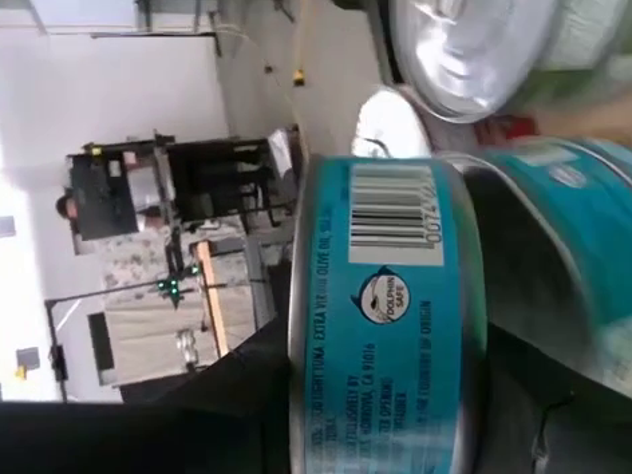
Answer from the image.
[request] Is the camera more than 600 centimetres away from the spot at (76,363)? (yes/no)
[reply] No.
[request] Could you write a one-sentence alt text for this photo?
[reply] A sideways view of a teal-labelled can up close between dark gripper fingers, with more cans beside it and a cluttered room behind.
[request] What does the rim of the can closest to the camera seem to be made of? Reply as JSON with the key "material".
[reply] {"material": "metal"}
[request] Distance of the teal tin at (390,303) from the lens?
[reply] The camera depth at the teal tin at (390,303) is 7 centimetres.
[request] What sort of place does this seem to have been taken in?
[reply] It seems to be an indoor room with pale walls and a cluttered area of equipment in the background.
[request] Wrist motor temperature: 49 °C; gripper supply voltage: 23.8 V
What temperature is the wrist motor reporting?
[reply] 49 °C
